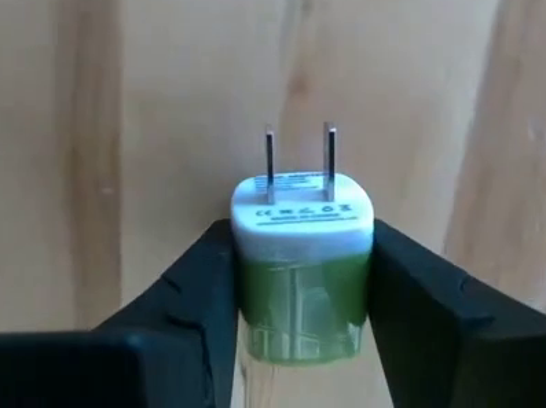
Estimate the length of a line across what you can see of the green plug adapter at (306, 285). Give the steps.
True span ~ 4.3 cm
Endpoints: (299, 171), (311, 363)
Span in the image = sqrt((311 - 299)**2 + (363 - 171)**2) = 192 px
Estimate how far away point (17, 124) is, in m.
0.10
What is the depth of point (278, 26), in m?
0.10
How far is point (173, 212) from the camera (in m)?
0.11
